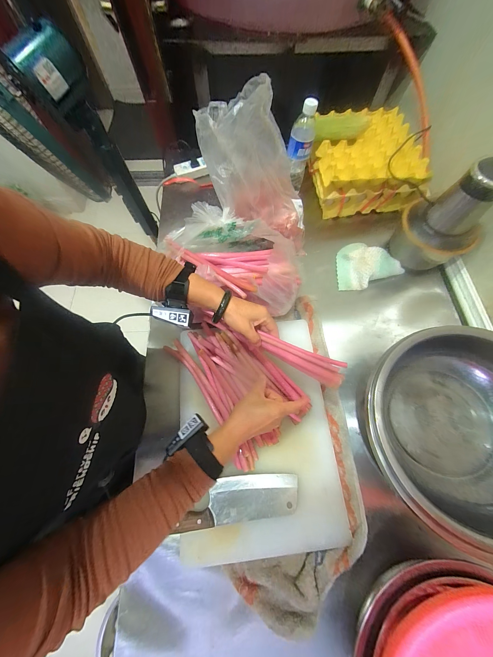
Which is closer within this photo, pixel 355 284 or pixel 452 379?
pixel 452 379

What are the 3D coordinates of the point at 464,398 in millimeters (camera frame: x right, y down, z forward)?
(460, 149, 457)

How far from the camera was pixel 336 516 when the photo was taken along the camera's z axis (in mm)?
418

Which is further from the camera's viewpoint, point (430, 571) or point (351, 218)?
point (351, 218)

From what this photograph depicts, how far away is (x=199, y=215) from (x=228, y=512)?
2.010 ft

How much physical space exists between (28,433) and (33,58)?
81.2 centimetres

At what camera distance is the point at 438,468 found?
417mm

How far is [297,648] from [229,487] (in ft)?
1.426

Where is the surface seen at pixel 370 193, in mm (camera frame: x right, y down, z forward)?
(355, -388, 620)

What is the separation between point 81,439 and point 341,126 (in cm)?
89.9

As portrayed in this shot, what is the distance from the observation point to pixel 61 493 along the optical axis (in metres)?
0.234

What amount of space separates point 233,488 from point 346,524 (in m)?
0.223

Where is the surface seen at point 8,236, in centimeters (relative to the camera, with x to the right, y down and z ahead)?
(-25.1, -9.7, 22.8)

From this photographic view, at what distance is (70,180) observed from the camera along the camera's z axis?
2.081ft

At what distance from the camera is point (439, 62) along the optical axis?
0.623 m

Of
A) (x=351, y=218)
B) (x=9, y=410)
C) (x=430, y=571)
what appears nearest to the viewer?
(x=9, y=410)

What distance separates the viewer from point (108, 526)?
234mm

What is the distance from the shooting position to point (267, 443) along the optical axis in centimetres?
43.8

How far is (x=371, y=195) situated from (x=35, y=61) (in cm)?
88.8

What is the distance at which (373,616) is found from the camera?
311mm

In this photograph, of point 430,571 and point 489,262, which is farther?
point 489,262

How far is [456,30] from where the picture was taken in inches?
22.36

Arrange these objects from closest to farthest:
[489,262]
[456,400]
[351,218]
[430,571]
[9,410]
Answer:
[9,410] < [430,571] < [456,400] < [489,262] < [351,218]
